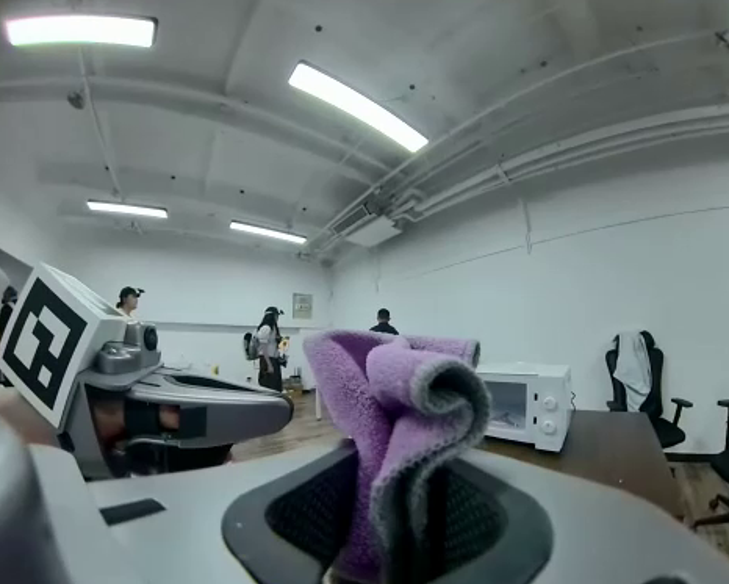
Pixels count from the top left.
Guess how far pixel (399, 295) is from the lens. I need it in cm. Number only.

383.7

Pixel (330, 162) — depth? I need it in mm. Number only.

2900

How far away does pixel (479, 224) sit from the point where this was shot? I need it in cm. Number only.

278.8

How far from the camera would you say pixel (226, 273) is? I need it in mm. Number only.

4503

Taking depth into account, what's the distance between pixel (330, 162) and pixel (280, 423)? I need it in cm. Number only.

327.5

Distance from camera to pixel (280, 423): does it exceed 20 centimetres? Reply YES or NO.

NO

